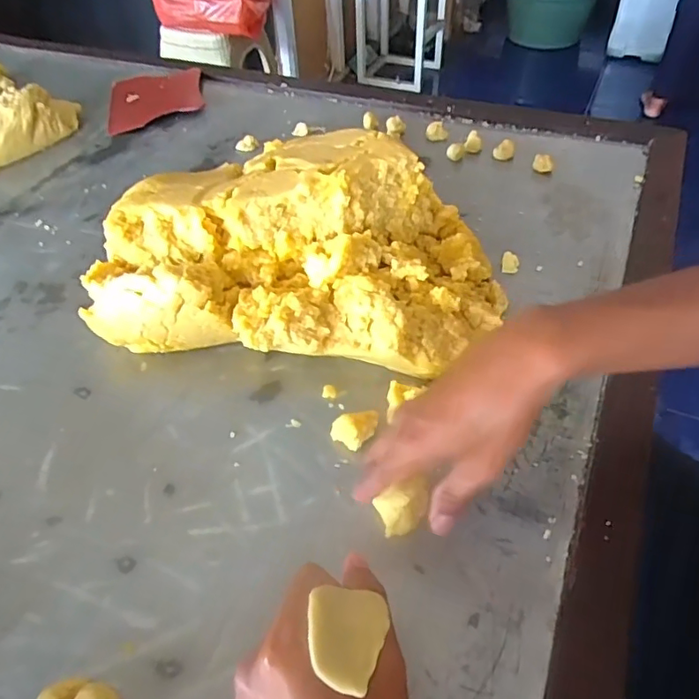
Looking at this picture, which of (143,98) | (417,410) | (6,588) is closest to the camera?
(417,410)

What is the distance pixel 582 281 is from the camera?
0.508 m

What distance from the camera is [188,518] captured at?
1.221 ft

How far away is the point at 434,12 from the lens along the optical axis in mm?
2316

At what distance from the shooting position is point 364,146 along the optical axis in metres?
0.464

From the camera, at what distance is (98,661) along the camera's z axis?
1.036 feet

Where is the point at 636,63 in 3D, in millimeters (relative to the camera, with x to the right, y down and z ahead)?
(1244, -1240, 2369)

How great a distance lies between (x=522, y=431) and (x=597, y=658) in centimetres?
28.4

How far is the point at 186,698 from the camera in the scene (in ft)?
0.992

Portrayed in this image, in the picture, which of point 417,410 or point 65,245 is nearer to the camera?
point 417,410

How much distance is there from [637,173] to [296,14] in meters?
1.951

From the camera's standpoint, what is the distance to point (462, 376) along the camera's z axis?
292mm

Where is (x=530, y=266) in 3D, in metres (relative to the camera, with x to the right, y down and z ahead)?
(0.173, -0.079, 0.522)

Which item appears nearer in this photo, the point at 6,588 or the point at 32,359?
the point at 6,588

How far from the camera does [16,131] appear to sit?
2.230 feet

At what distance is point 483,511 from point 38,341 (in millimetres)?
401

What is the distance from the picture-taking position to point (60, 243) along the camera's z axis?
57.8 cm

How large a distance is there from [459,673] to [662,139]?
0.620 metres

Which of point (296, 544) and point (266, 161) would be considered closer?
point (296, 544)

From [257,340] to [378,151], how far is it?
0.186m

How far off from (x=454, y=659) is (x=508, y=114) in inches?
24.62

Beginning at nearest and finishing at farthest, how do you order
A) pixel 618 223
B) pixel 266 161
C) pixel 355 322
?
pixel 355 322 → pixel 266 161 → pixel 618 223

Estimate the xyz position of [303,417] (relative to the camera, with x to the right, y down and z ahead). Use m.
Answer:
(-0.036, 0.053, 0.420)
